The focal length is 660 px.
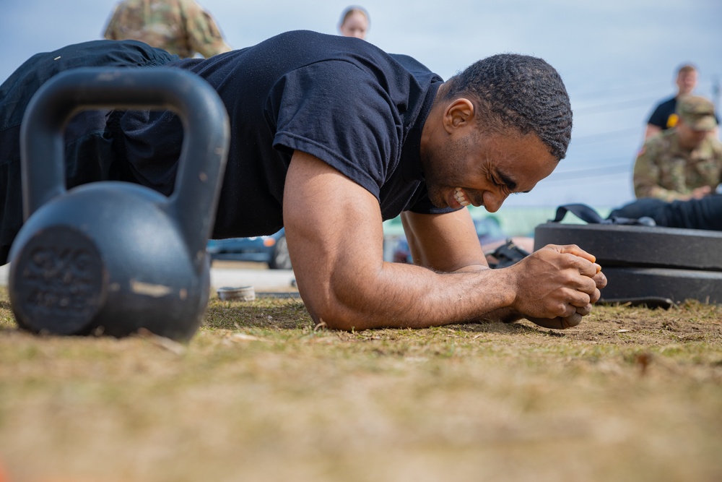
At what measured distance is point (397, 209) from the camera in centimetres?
307

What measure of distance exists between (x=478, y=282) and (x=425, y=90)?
0.78 metres

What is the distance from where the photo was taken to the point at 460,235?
325 cm

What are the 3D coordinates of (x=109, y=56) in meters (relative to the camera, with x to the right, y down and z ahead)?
(-1.04, -0.76, 2.74)

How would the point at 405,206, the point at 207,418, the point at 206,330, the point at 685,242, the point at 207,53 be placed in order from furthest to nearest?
the point at 207,53
the point at 685,242
the point at 405,206
the point at 206,330
the point at 207,418

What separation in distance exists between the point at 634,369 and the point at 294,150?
1.25 metres

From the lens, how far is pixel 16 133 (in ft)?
8.55

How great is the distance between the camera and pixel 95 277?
130 centimetres

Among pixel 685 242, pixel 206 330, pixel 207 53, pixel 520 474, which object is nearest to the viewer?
pixel 520 474

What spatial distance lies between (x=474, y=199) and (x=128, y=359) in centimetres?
183

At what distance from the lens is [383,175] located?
237 cm

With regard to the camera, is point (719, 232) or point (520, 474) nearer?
point (520, 474)

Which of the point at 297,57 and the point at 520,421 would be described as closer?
the point at 520,421

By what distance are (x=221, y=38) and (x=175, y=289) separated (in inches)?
182

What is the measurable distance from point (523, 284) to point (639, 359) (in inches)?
40.6

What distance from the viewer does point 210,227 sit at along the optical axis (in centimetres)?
143

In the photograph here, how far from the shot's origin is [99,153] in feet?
8.55

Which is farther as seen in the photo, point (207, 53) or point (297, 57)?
point (207, 53)

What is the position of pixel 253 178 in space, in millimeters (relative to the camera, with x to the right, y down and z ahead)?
(-416, -242, 2561)

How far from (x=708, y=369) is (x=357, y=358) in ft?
2.50

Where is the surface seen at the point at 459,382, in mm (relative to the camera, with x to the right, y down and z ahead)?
(169, 243, 1141)

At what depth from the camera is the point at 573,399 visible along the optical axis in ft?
3.42

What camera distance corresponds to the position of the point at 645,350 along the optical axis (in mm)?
1926
